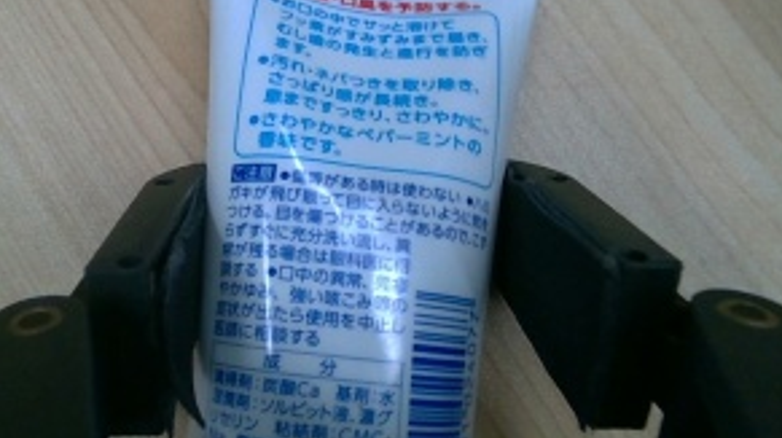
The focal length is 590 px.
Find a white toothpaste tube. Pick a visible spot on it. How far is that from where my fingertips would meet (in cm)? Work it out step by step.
Where the fingertips would meet: at (354, 197), depth ≈ 11.2 cm
White toothpaste tube: at (374, 9), depth ≈ 8.4 cm
Forward = object depth - fingertip depth = 8.4 - 11.2 = -2.8 cm
Right of the fingertips ≈ 0.1 cm
Down from the fingertips ≈ -2.9 cm
Distance = √(forward² + right² + down²) = √((-2.8)² + 0.1² + (-2.9)²) = 4.0 cm
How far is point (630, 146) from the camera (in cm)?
11.0
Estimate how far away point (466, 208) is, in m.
0.08
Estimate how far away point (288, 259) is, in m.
0.08
